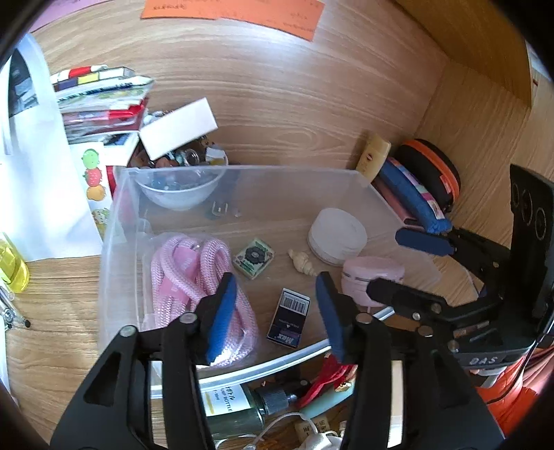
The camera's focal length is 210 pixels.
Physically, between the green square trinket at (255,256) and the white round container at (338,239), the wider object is the white round container.
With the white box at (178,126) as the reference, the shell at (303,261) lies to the right in the picture.
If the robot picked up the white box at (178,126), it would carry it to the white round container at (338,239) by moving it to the right in the frame.
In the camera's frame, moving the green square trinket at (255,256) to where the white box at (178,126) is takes 7.0 centimetres left, 11.9 centimetres up and 2.7 centimetres back.
